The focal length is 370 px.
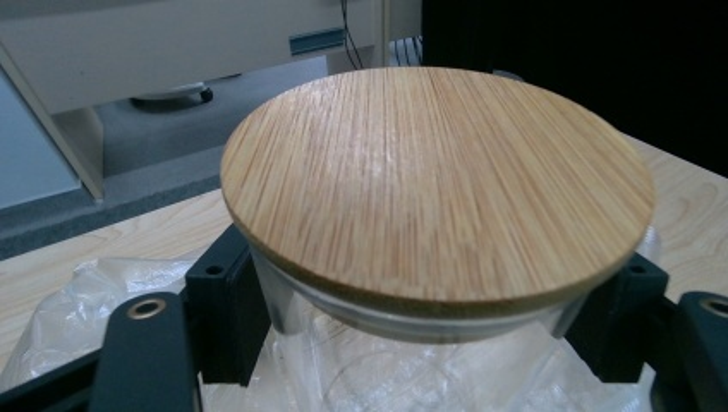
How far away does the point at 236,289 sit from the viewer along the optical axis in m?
0.07

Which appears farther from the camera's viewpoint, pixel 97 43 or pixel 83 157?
pixel 83 157

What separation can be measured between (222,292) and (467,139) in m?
0.06

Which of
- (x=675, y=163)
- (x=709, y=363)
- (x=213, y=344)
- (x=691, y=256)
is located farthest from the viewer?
(x=675, y=163)

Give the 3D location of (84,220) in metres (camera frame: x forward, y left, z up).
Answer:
(1.250, 0.945, -0.048)

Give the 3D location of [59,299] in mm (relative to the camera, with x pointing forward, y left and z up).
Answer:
(166, 137, -42)

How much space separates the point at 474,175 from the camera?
0.209 ft

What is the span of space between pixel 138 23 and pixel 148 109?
853 millimetres

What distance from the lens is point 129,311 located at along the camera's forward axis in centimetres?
6.6

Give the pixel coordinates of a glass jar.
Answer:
[412, 361]

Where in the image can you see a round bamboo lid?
[438,184]

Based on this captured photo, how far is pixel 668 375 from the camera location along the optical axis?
0.07 meters

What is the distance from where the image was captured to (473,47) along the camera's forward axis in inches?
49.34

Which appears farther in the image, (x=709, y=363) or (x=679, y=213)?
(x=679, y=213)

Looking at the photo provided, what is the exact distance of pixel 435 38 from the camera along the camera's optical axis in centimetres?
136.9

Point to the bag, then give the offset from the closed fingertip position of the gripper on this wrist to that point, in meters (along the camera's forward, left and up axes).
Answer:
(78, 301), offset (0.055, 0.140, -0.036)

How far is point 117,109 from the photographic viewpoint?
6.055 ft

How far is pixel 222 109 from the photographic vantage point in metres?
1.80

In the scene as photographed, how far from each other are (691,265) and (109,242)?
1.494ft

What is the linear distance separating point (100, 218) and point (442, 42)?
4.420 ft
